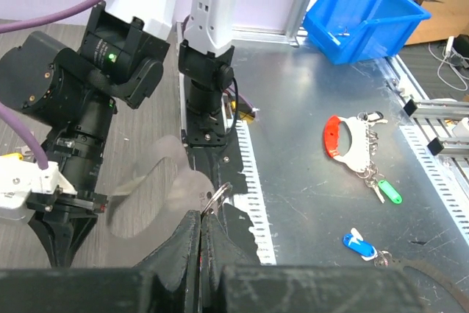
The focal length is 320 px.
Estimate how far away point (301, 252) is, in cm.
47.1
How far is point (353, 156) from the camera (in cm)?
59.5
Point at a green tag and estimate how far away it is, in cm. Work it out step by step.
Location: (384, 185)
Edges: (380, 181), (401, 202)
Span in pixels = √((401 − 380)² + (202 − 181)²) = 30 px
Actual span ≈ 5.0 cm
Distance from the camera = focal length × actual span / span in pixels = 320 × 5.0 / 30 = 53.3 cm
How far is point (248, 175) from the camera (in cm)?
54.3
